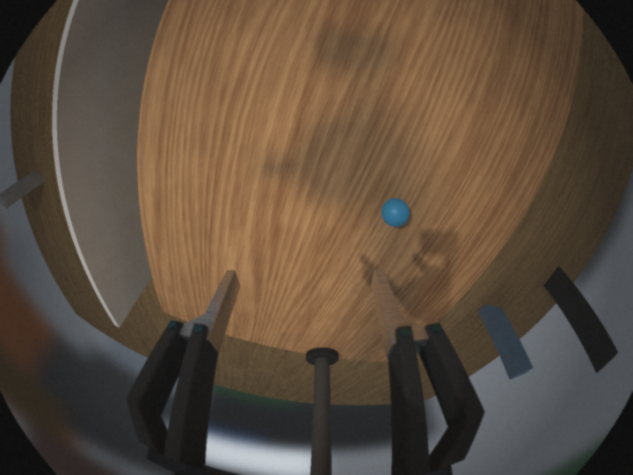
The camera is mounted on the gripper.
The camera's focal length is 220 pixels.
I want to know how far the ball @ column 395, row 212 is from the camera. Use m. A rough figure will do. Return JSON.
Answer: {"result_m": 0.27}
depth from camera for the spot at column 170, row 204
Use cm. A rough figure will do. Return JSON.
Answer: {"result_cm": 30}
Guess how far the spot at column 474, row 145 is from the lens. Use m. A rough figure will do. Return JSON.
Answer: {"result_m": 0.24}
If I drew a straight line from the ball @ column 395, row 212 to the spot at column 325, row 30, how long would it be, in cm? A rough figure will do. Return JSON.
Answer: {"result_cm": 25}
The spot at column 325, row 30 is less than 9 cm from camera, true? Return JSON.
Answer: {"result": false}
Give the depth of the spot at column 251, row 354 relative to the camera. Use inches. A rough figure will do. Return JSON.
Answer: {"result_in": 89}
